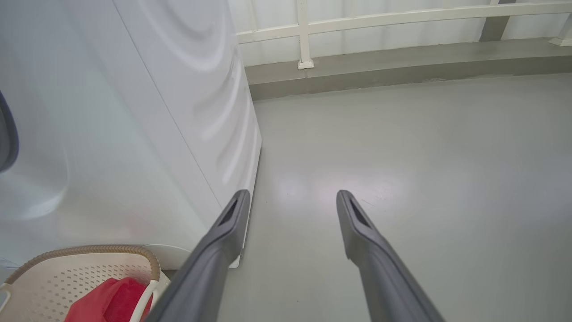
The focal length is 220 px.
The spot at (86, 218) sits 316 mm from the camera.
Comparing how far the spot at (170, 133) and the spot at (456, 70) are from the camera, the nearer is the spot at (170, 133).
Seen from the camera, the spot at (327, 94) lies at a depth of 978 mm.
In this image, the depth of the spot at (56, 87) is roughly 176 mm.
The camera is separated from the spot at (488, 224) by 459 mm.
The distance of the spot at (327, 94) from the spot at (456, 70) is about 546 mm.
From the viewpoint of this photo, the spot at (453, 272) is 405 mm away.
